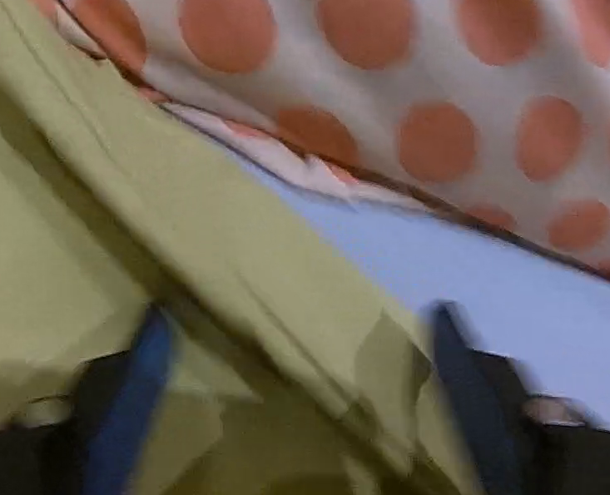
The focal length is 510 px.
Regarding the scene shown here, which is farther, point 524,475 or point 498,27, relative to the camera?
point 498,27

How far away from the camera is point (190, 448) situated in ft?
0.38

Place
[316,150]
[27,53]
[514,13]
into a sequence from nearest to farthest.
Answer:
[27,53] < [514,13] < [316,150]

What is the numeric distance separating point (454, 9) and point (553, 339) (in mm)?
129

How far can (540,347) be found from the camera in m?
0.18

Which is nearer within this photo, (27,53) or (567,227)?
(27,53)

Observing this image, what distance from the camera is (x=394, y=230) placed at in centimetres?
16.5

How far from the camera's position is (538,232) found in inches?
6.85

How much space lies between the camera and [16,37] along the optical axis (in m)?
0.10

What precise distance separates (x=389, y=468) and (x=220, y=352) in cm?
5.7

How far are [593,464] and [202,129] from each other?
129mm

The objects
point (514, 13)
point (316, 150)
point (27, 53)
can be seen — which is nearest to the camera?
point (27, 53)

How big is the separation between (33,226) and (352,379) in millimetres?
87

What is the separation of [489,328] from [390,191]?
0.06 metres

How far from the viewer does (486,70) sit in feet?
0.43

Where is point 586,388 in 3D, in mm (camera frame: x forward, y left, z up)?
(181, -114, -60)

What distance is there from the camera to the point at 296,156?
0.15 meters

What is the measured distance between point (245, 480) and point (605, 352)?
16.3 cm

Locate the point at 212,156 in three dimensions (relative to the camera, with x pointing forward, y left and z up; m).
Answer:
(0.135, 0.025, 0.024)

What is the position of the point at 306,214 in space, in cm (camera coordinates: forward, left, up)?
(15.3, 0.0, 1.0)

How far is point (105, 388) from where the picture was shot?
3.25 inches

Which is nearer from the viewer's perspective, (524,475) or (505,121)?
(524,475)

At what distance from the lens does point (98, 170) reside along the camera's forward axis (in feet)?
0.35
